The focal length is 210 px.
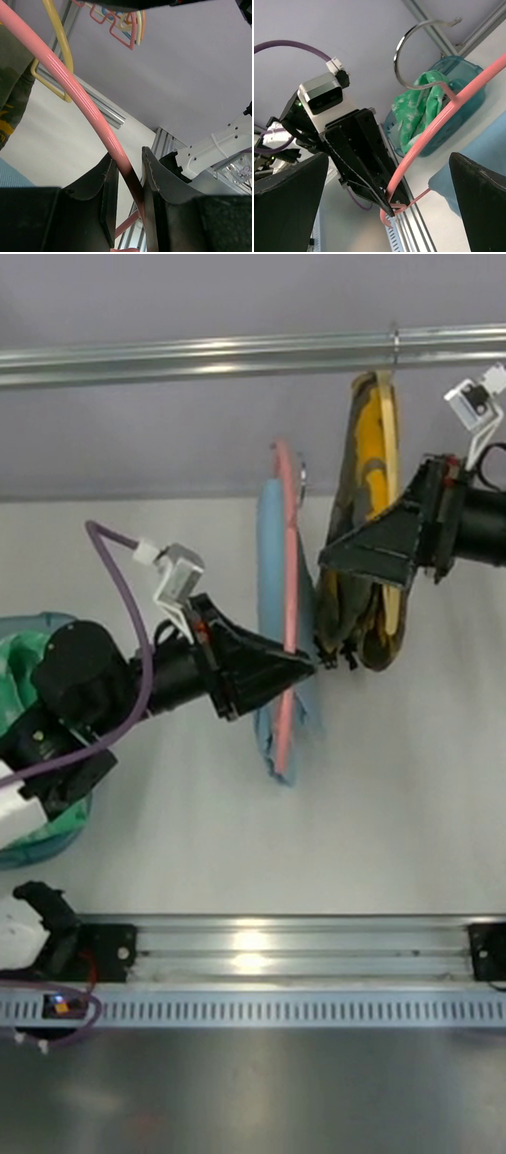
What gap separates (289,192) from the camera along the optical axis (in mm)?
96

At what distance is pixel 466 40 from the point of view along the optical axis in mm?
776

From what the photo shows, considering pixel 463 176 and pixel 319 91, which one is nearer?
pixel 463 176

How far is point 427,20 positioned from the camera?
2.179ft

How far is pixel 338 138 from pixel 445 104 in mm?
430

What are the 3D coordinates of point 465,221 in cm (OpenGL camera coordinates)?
(5.0, -5.5, -11.5)

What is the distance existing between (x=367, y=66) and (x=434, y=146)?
37.6 cm

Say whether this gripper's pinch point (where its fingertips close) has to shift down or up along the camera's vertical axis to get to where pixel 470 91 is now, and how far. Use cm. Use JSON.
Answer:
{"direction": "up", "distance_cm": 5.1}

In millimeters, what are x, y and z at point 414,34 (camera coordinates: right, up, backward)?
(126, 336, -746)

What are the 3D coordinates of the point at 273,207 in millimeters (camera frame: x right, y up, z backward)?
(-42, -32, -84)

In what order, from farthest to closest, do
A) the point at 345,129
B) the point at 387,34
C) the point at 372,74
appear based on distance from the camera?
the point at 372,74 → the point at 387,34 → the point at 345,129

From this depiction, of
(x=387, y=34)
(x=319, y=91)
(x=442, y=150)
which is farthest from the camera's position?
(x=387, y=34)

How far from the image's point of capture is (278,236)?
0.285 ft

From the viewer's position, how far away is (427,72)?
52.7cm

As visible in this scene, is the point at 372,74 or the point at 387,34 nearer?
the point at 387,34

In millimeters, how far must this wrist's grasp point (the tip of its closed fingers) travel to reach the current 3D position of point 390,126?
620

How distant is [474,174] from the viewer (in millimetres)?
102

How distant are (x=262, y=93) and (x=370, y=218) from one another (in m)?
0.58

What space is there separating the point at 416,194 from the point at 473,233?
560 mm

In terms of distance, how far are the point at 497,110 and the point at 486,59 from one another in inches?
8.65

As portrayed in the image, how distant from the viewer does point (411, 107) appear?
0.59 m

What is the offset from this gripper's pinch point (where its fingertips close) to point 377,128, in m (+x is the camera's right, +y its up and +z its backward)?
(-0.010, 0.018, -0.113)

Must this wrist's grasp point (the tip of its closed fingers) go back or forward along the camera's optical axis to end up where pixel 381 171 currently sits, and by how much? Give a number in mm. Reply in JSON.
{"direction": "forward", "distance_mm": 116}

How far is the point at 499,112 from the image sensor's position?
560 mm

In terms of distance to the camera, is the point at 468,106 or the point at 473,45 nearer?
the point at 468,106

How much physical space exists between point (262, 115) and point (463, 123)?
0.71 m

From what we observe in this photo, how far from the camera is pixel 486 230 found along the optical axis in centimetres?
8.9
